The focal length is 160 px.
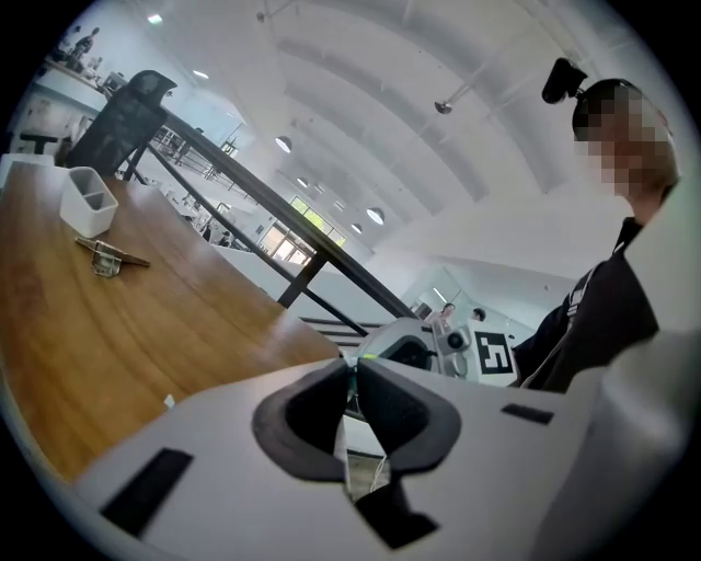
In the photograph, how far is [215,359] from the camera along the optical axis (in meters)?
0.218

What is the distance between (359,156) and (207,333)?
504.0cm

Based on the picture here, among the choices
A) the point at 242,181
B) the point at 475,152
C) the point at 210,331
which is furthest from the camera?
the point at 475,152

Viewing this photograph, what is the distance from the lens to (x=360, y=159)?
4.002 meters

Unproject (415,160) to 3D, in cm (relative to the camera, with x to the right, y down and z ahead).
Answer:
(140.8, -253.5, 301.6)

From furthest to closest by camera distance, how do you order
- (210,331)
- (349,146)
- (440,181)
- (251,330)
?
(349,146), (440,181), (251,330), (210,331)

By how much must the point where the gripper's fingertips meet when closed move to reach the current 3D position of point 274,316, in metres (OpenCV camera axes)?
(-0.242, 0.067, 0.361)

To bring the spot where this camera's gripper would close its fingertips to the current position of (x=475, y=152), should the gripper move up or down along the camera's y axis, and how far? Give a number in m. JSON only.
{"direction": "up", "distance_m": 2.129}

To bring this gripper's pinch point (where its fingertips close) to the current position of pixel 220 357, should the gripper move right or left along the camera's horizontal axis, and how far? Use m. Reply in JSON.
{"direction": "left", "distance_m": 0.240}

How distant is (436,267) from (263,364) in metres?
3.821

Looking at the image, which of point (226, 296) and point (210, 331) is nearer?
point (210, 331)

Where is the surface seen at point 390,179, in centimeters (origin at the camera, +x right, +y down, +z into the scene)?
(107.7, -266.7, 404.7)

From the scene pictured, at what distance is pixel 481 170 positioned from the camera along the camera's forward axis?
2.169 meters

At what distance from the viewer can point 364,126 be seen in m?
2.977

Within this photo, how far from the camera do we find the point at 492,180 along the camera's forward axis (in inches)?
84.43

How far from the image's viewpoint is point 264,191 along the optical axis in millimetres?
571

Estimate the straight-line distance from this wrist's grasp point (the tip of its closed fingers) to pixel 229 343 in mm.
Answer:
306

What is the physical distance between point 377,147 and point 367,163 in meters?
0.717

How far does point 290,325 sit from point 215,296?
0.239 m

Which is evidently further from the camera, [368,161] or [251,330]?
[368,161]

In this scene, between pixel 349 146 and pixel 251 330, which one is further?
pixel 349 146

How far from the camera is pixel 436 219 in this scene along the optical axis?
4.068 metres

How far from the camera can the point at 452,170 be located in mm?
2582

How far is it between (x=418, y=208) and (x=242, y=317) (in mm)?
5015

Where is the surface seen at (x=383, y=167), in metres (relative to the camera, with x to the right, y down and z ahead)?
(0.859, -2.865, 3.793)

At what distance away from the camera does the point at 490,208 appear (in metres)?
2.599

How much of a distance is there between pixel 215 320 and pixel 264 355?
5.11 inches
